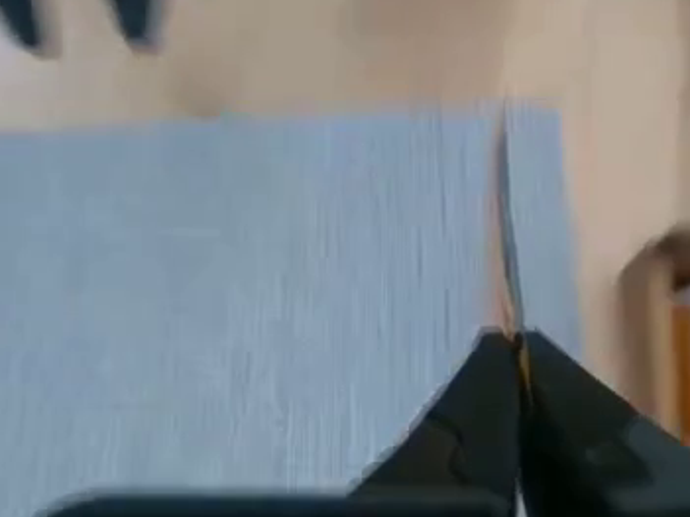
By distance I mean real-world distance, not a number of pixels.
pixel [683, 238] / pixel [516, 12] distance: 16.4 cm
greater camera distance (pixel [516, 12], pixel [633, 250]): pixel [516, 12]
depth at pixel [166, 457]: 30.0 cm
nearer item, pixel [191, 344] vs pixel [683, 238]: pixel [683, 238]
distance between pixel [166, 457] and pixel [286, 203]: 13.1 cm
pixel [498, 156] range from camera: 31.3 cm
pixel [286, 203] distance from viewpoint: 32.7 cm
